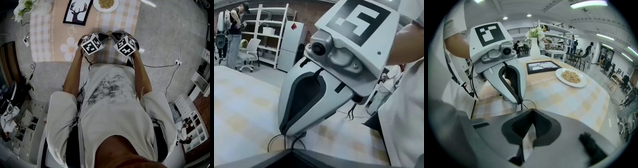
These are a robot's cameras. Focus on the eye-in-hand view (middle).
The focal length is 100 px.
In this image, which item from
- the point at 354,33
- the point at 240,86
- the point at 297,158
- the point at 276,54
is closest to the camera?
the point at 297,158

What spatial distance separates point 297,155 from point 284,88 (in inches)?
3.84

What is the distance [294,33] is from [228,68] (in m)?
2.755

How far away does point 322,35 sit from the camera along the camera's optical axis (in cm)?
13.0

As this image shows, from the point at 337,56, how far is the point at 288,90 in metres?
0.084

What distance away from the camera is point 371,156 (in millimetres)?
159

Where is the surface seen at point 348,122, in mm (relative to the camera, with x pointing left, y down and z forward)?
(-78, 95, 233)

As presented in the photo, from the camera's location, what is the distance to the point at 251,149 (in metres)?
0.080

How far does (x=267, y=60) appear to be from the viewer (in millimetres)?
2925

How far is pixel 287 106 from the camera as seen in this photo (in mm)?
128

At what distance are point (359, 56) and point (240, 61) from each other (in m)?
2.994

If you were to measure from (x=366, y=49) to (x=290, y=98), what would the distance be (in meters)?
0.116

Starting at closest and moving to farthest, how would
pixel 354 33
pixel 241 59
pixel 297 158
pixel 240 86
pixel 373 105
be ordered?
pixel 297 158 < pixel 354 33 < pixel 240 86 < pixel 241 59 < pixel 373 105

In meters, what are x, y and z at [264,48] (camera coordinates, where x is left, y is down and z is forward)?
(1.772, -1.283, 2.861)

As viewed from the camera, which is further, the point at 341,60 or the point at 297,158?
the point at 341,60

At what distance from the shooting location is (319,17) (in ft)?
9.670

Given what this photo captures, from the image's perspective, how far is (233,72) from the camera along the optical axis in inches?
9.08

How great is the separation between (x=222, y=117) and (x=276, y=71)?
2909 mm

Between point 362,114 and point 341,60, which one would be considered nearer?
point 341,60

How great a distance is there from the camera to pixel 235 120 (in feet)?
0.333

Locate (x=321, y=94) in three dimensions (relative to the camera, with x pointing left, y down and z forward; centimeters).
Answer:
(-0.3, 1.4, 13.1)

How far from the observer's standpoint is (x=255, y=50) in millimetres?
2122

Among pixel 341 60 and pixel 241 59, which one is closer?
pixel 341 60
